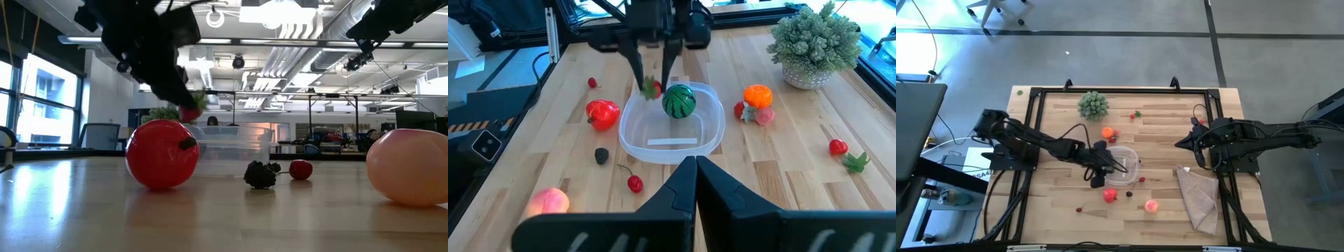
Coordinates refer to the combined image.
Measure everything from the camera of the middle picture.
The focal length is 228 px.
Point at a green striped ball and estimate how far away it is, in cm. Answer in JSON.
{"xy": [677, 100], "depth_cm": 38.6}
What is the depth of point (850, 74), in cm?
50.2
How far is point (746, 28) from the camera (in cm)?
70.2
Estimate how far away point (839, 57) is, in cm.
39.2
